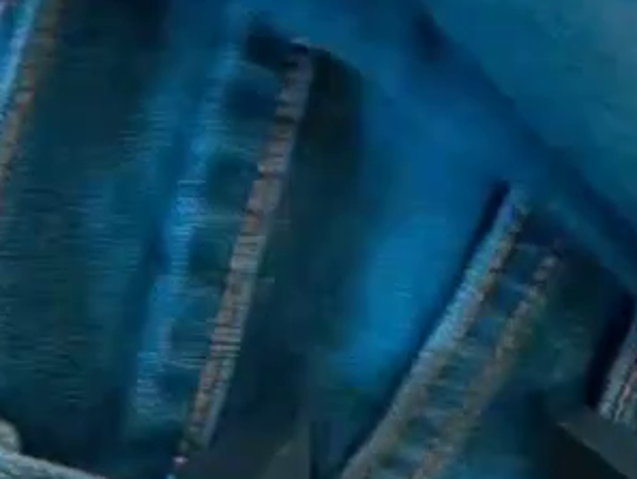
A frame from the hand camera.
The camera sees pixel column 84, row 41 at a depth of 3.8in.
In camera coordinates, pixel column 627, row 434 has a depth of 3.3in.
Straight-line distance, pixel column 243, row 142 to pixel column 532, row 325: 1.9in.
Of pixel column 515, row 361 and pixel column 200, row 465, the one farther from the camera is pixel column 515, row 361.
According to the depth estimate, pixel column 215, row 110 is 3.8in from the camera.
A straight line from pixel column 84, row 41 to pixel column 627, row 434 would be 3.4in long.
